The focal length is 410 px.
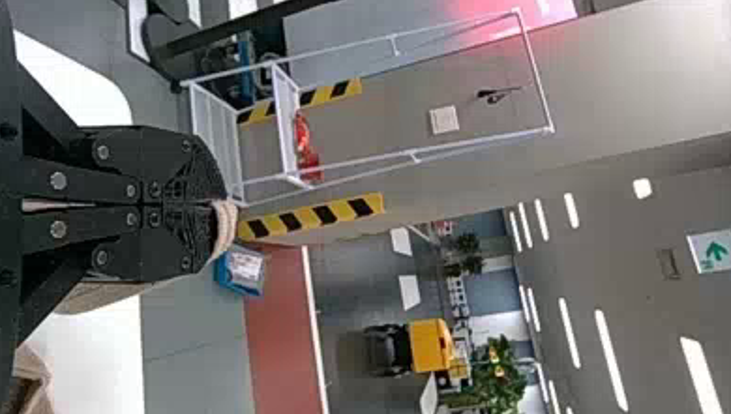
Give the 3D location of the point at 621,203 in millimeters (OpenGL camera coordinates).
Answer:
(2548, 38, -4035)

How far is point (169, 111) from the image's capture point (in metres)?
1.803

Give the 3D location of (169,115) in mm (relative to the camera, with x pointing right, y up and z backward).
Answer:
(-877, 412, -1798)

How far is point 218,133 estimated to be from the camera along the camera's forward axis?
2.033 meters

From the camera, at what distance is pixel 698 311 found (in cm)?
301.5

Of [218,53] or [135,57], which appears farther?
[218,53]

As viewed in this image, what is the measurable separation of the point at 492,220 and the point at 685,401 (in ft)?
35.059

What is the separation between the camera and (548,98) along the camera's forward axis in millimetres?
1815

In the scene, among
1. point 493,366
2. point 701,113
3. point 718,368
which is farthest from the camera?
point 493,366

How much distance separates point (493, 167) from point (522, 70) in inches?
18.90

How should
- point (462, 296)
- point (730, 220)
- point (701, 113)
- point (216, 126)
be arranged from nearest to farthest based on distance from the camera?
point (701, 113) < point (216, 126) < point (730, 220) < point (462, 296)

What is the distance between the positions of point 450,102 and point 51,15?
1.583m

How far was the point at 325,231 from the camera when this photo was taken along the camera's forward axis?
237.0cm

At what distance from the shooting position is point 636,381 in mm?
4573

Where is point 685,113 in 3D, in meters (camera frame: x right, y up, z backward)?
(1.314, 0.386, -1.660)

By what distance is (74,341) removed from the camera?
35.7cm

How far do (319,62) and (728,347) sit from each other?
3242 millimetres

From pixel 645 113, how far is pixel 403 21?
4.014ft

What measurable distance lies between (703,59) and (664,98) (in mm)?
221

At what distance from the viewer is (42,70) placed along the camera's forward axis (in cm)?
37.8

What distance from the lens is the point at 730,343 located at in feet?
8.887

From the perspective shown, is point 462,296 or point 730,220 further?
point 462,296

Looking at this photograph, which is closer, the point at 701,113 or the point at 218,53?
the point at 701,113
